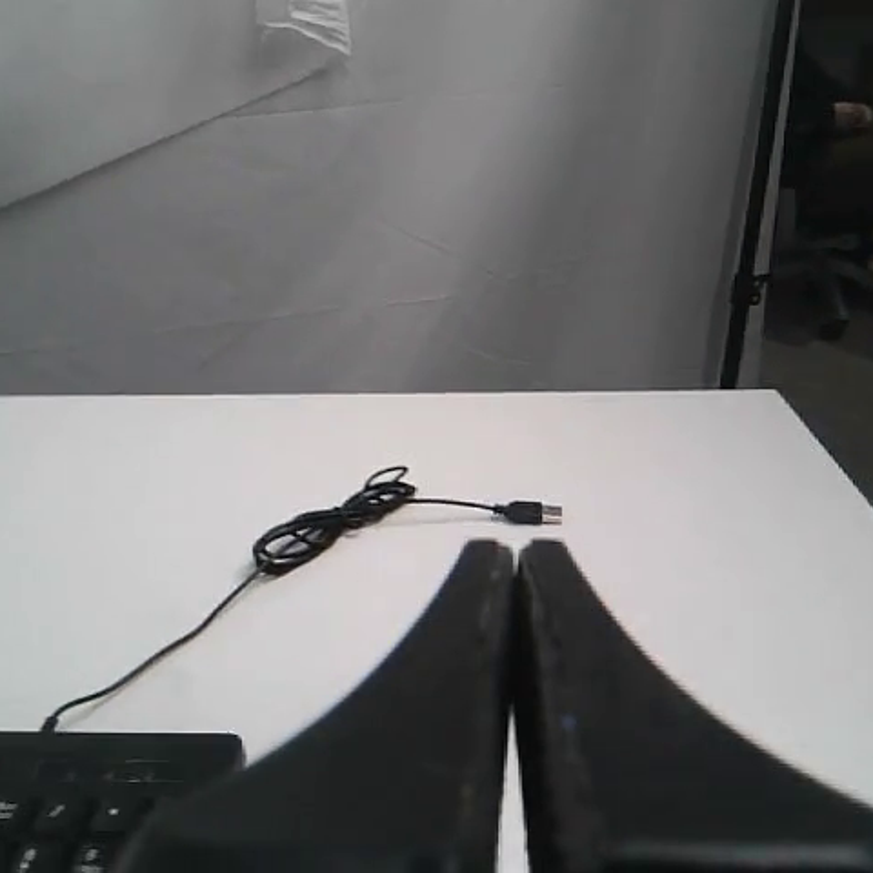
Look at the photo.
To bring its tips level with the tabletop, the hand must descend 213mm.
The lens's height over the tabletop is 296mm.
